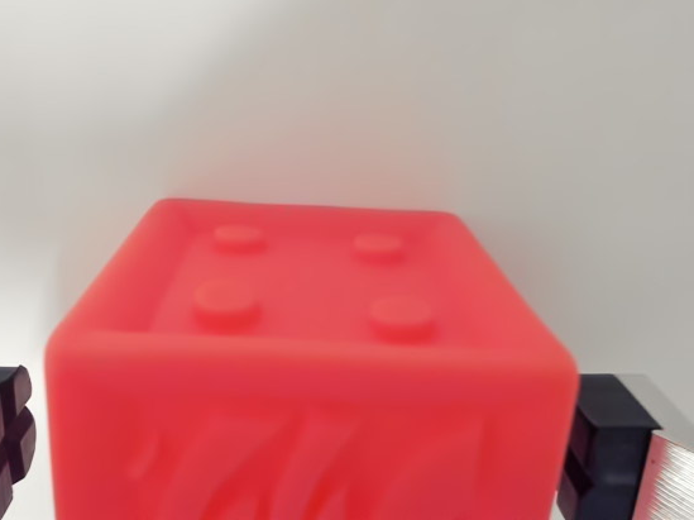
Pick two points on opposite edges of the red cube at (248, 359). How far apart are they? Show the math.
Physical size ≈ 5.4 cm
Edge pixels: (47, 359), (572, 359)
Apparent size = 572 − 47 = 525 px
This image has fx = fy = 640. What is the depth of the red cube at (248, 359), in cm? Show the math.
Distance = focal length × physical size ÷ apparent size = 640 × 5.4 ÷ 525 = 6.6 cm
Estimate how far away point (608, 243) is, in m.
0.11
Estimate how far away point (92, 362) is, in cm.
6.4
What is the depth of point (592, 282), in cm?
11.4
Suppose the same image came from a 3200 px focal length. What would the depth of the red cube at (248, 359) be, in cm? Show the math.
Distance = focal length × physical size ÷ apparent size = 3200 × 5.4 ÷ 525 = 32.9 cm
